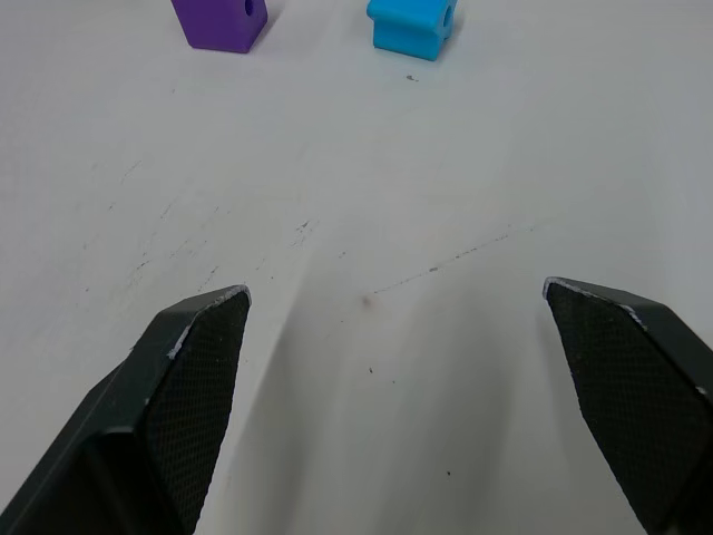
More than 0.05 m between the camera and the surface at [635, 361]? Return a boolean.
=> true
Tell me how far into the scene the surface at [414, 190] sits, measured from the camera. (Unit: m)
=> 0.149 m
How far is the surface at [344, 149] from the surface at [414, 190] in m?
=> 0.032 m
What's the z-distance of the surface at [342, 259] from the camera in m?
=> 0.136 m
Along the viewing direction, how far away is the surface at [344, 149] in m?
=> 0.160 m
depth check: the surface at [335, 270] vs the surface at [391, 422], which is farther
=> the surface at [335, 270]
